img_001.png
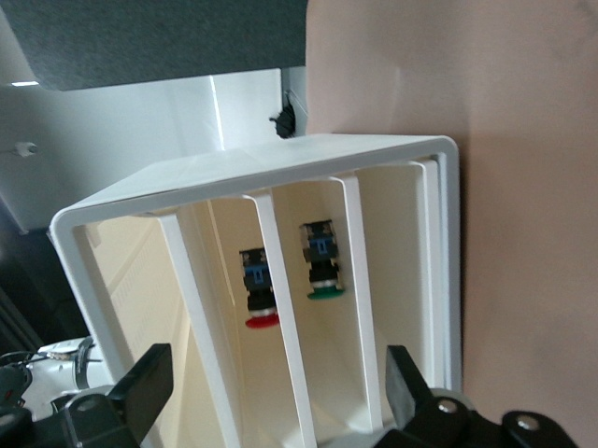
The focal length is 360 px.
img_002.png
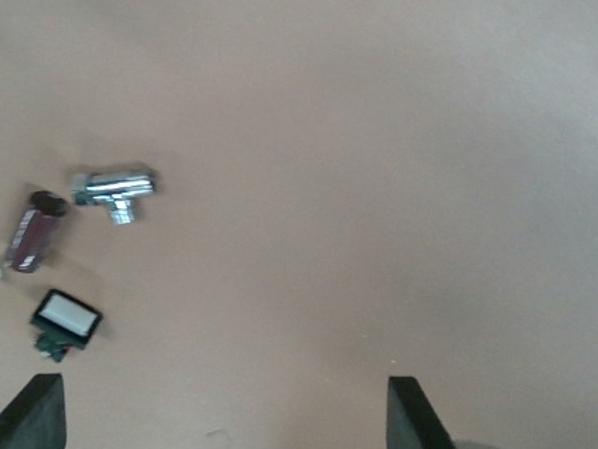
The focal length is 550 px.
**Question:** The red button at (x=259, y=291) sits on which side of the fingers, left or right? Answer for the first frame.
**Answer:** left

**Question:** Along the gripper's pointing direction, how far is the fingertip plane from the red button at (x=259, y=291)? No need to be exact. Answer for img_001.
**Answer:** approx. 19 cm

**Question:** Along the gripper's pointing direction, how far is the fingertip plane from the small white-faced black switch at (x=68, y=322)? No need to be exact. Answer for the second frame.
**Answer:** approx. 27 cm

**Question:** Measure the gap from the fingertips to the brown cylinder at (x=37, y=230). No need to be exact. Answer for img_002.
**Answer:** approx. 29 cm

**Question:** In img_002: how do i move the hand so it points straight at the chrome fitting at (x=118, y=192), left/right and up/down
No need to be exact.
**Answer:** 9 cm to the left / 5 cm up

